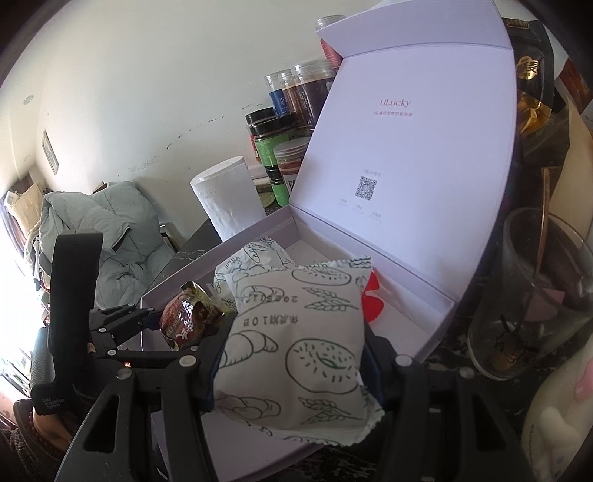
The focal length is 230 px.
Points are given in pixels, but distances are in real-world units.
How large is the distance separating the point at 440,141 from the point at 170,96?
0.641 meters

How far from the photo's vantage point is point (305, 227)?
0.901 feet

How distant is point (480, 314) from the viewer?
0.403 feet

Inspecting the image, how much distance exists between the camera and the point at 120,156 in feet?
2.147

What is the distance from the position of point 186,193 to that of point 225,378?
0.731 m

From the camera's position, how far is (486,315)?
0.110 meters

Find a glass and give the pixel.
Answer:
[534, 297]

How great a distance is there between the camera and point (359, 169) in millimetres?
194

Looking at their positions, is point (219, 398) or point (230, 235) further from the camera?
point (230, 235)

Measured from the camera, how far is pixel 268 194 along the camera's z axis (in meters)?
0.460

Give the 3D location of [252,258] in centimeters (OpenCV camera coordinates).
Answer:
(-4.2, 0.2, 22.6)

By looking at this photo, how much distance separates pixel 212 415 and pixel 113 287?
2.147 feet

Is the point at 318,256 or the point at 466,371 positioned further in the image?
the point at 318,256

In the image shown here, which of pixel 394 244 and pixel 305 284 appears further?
pixel 394 244

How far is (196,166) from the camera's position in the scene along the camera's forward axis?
0.578 metres

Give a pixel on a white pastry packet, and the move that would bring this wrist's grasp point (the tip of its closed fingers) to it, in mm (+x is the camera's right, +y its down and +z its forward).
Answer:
(297, 349), offset (0, -4, -53)

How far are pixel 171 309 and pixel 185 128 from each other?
0.544m

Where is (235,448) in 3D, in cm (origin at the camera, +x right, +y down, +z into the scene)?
(-4.8, 15.7, 13.2)

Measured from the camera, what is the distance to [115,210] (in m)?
0.649
